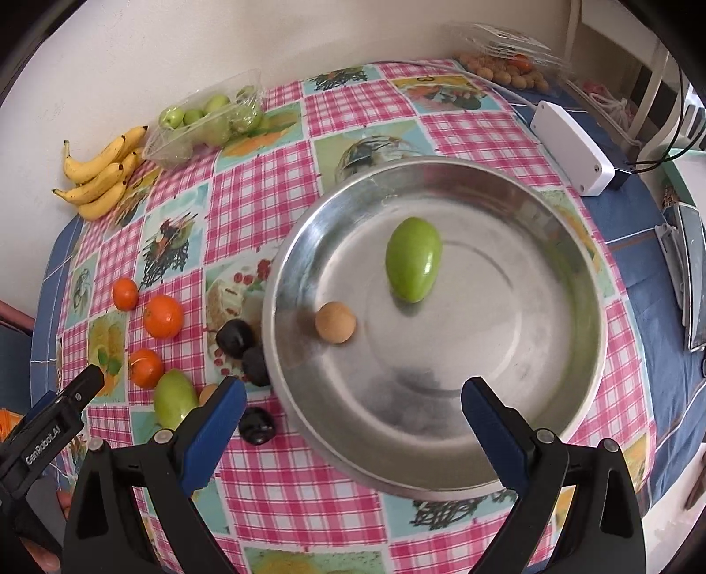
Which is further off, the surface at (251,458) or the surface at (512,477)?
the surface at (251,458)
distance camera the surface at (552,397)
140 mm
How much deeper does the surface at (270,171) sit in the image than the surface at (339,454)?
119 mm
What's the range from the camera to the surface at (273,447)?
170 mm
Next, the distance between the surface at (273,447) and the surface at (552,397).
201 mm
